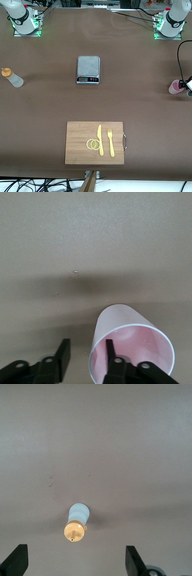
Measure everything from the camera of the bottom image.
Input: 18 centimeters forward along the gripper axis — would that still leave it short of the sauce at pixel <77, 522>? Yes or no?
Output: Yes
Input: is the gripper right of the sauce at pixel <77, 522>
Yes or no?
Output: Yes
